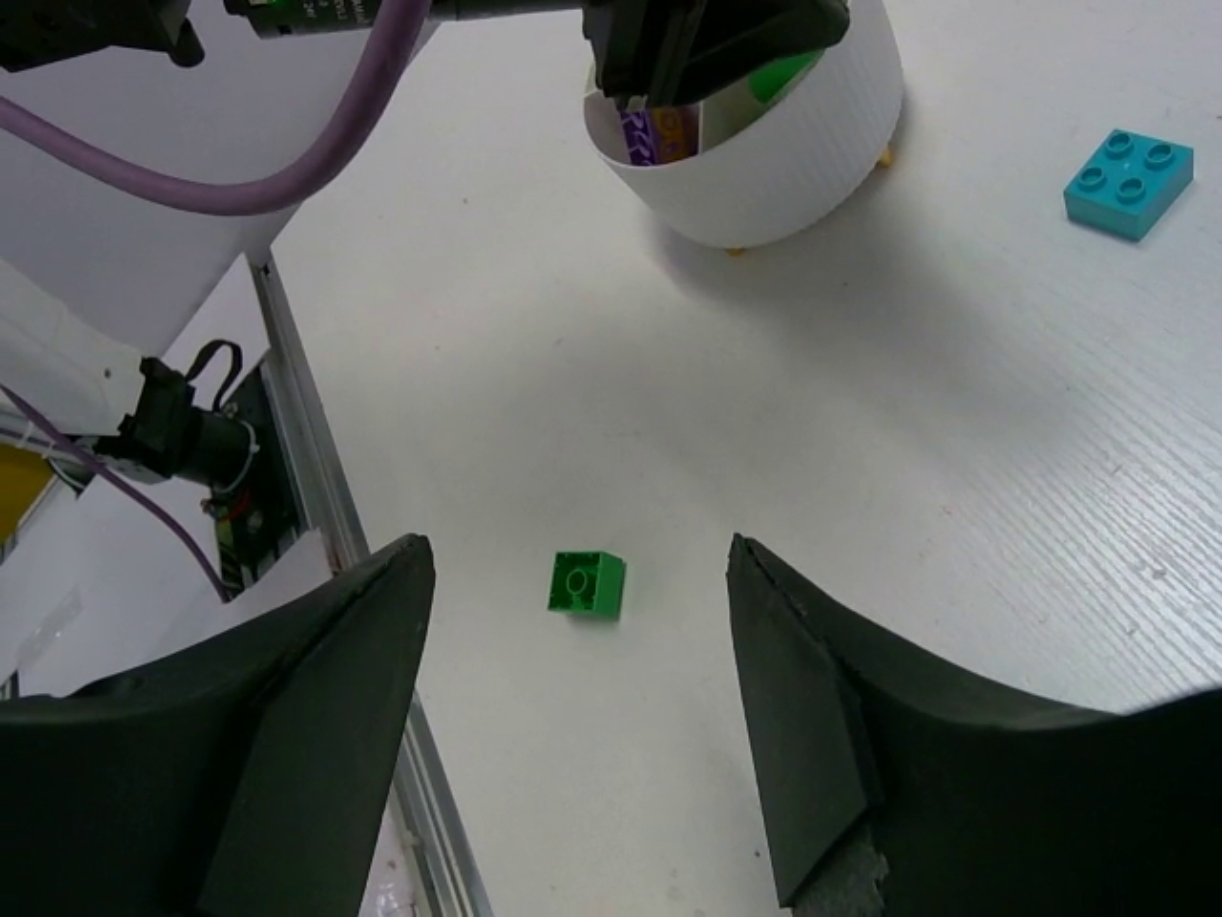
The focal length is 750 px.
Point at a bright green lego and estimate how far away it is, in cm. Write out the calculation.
Location: (587, 581)
Endpoints: (552, 578), (622, 588)
Size in pixels = sqrt((622 - 552)^2 + (588 - 578)^2) = 71 px
True size: about 3.9 cm
Depth = focal length * true size / size in pixels = 750 * 3.9 / 71 = 41.2 cm
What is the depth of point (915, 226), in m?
0.364
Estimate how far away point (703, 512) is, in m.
0.383
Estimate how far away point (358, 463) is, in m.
0.582
